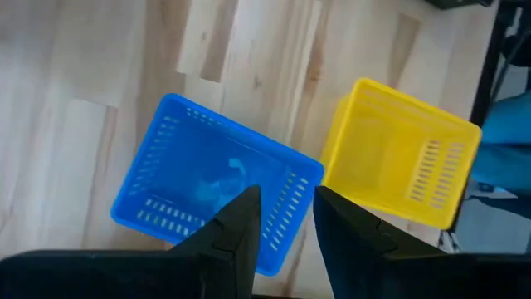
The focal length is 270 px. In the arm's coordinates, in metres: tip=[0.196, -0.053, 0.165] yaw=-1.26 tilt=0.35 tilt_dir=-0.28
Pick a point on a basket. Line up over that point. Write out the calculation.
Basket: pixel (203, 158)
Spot straight below the gripper: (243, 160)
Gap right in the image ≈ -0.042 m
Gap up in the image ≈ 0.003 m
Image right, in the arm's axes = (cos(yaw), sin(yaw)) = (cos(-1.26), sin(-1.26)) = (0.306, -0.952)
Image up, in the arm's axes = (-sin(yaw), cos(yaw)) = (0.952, 0.306)
Move = gap right * image right + gap up * image up = -0.042 * (0.306, -0.952) + 0.003 * (0.952, 0.306) = (-0.010, 0.041) m
Target = tip + move = (0.196, -0.053) + (-0.010, 0.041) = (0.186, -0.012) m
Length of the move = sqrt((-0.010)^2 + 0.041^2) = 0.042 m
Lined up already (within 0.02 m)? 0.042 >= 0.02, so no
